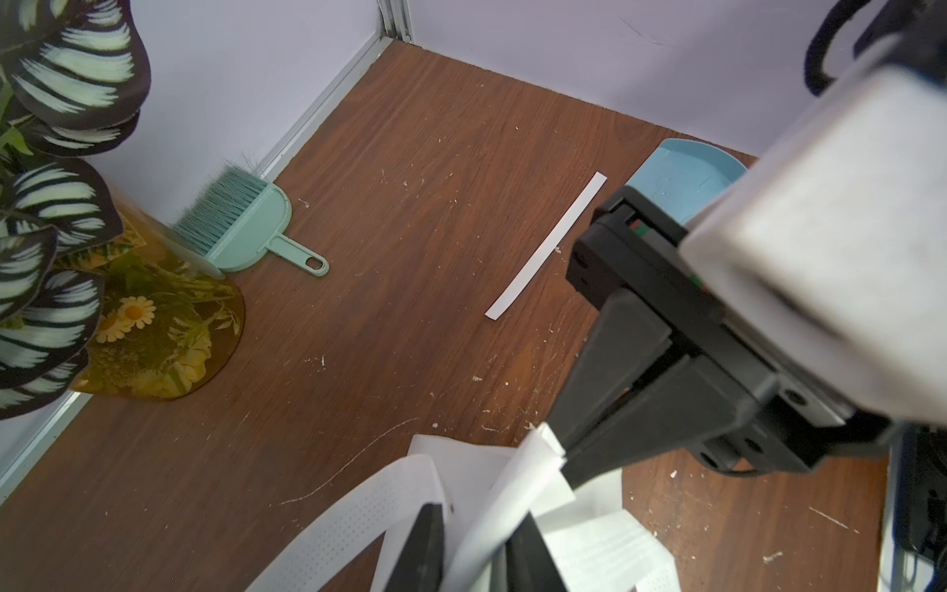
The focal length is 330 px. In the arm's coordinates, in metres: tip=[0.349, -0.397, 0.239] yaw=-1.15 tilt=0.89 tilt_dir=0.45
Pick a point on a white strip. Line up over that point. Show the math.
White strip: pixel (583, 200)
Spot straight below the gripper: (474, 510)
Gap right in the picture ≈ 0.126 m
Gap up in the picture ≈ 0.296 m
Picture right, in the arm's axes = (cos(yaw), sin(yaw)) = (cos(-1.15), sin(-1.15)) = (0.408, -0.913)
Picture up, in the arm's axes = (-sin(yaw), cos(yaw)) = (0.913, 0.408)
Move = gap right × picture right + gap up × picture up = 0.126 × (0.408, -0.913) + 0.296 × (0.913, 0.408) = (0.322, 0.006) m
New position = tip + move = (0.349, -0.397) + (0.322, 0.006) = (0.671, -0.391) m
Distance to move = √(0.322² + 0.006²) = 0.322 m
Lined up already (within 0.02 m)? 0.322 ≥ 0.02, so no
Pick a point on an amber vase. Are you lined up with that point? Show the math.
Amber vase: pixel (163, 344)
Spot straight below the gripper: (474, 510)
Gap right in the picture ≈ -0.269 m
Gap up in the picture ≈ 0.107 m
Picture right, in the arm's axes = (cos(yaw), sin(yaw)) = (cos(-1.15), sin(-1.15)) = (0.408, -0.913)
Picture up, in the arm's axes = (-sin(yaw), cos(yaw)) = (0.913, 0.408)
Move = gap right × picture right + gap up × picture up = -0.269 × (0.408, -0.913) + 0.107 × (0.913, 0.408) = (-0.012, 0.289) m
New position = tip + move = (0.349, -0.397) + (-0.012, 0.289) = (0.337, -0.108) m
Distance to move = √((-0.012)² + 0.289²) = 0.289 m
Lined up (within 0.02 m)? 0.289 ≥ 0.02, so no
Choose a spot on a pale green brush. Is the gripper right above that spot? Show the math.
Pale green brush: pixel (235, 223)
Spot straight below the gripper: (474, 510)
Gap right in the picture ≈ -0.288 m
Gap up in the picture ≈ 0.266 m
Picture right, in the arm's axes = (cos(yaw), sin(yaw)) = (cos(-1.15), sin(-1.15)) = (0.408, -0.913)
Picture up, in the arm's axes = (-sin(yaw), cos(yaw)) = (0.913, 0.408)
Move = gap right × picture right + gap up × picture up = -0.288 × (0.408, -0.913) + 0.266 × (0.913, 0.408) = (0.125, 0.371) m
New position = tip + move = (0.349, -0.397) + (0.125, 0.371) = (0.474, -0.026) m
Distance to move = √(0.125² + 0.371²) = 0.391 m
Lined up (within 0.02 m)? 0.391 ≥ 0.02, so no
